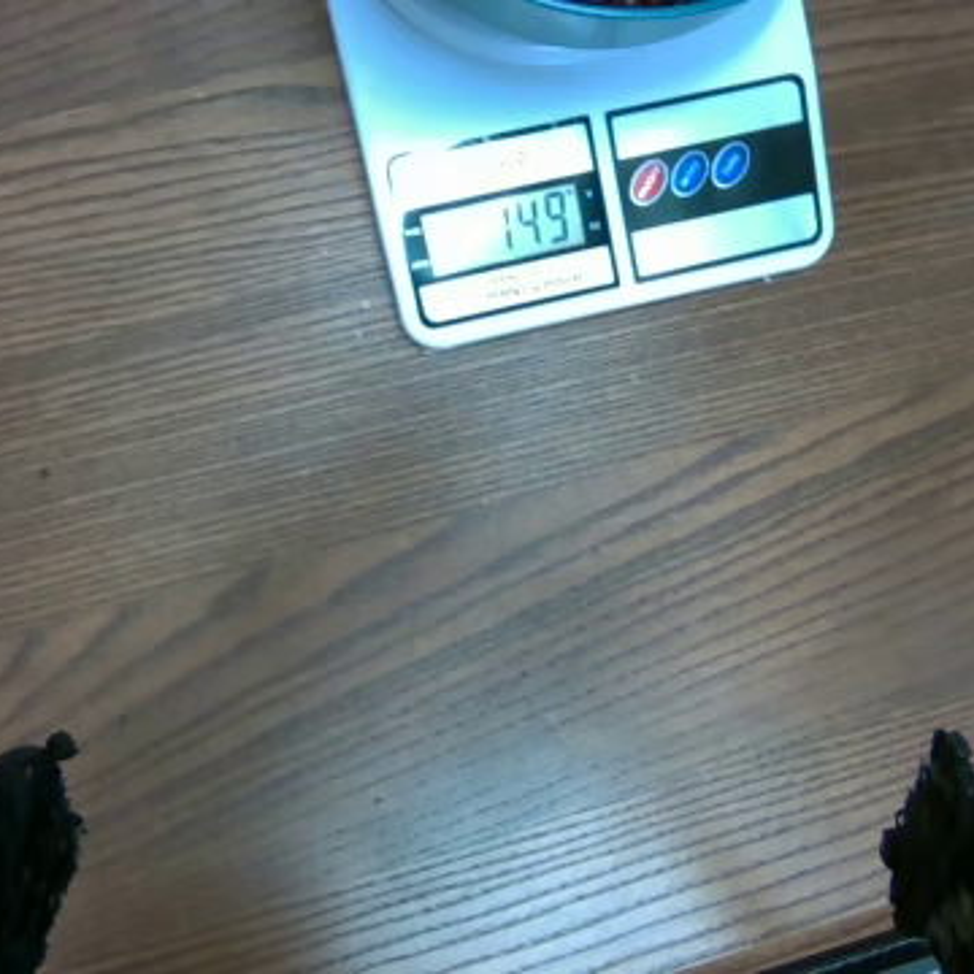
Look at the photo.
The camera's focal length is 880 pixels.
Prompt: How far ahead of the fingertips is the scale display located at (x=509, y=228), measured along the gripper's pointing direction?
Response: That'd be 23.0 centimeters.

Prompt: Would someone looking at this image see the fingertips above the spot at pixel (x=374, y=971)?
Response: Yep.

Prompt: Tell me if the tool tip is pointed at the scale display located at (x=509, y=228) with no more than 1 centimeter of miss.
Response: Nope.

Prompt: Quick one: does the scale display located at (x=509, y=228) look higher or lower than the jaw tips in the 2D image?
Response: In the 2D image, the scale display located at (x=509, y=228) appears higher than the jaw tips.

